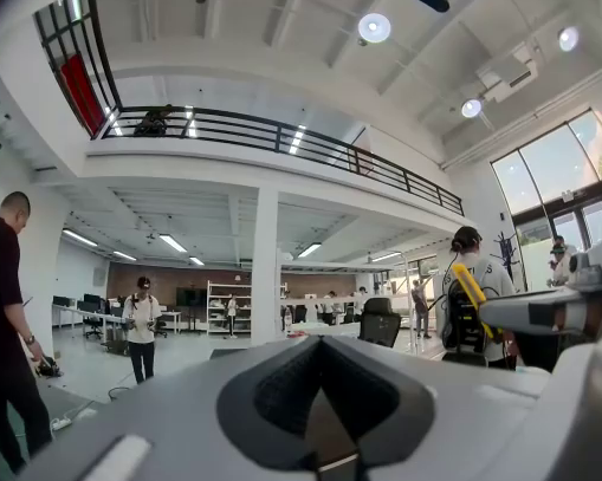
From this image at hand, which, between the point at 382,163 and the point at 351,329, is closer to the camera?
the point at 351,329

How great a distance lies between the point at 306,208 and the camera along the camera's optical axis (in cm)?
275.1

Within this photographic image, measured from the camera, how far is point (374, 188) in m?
2.269

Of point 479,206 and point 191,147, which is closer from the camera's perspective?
point 191,147

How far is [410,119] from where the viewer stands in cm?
397.7

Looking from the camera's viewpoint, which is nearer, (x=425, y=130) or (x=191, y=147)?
(x=191, y=147)

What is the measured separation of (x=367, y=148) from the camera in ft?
11.259

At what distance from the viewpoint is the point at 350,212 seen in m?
2.331

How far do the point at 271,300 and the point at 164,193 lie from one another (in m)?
2.123

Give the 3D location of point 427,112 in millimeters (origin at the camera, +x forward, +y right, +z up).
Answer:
(3631, 3359, 3612)

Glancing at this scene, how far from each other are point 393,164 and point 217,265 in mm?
5681

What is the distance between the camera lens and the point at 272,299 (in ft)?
5.138

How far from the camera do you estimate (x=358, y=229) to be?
3599 millimetres

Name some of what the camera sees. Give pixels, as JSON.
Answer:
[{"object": "yellow knife", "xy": [473, 300]}]

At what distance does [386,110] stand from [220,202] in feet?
14.294

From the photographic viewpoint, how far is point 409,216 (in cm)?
252.9

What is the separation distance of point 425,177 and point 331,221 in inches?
112.70

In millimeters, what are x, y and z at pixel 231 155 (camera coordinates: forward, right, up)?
(1719, -726, 878)
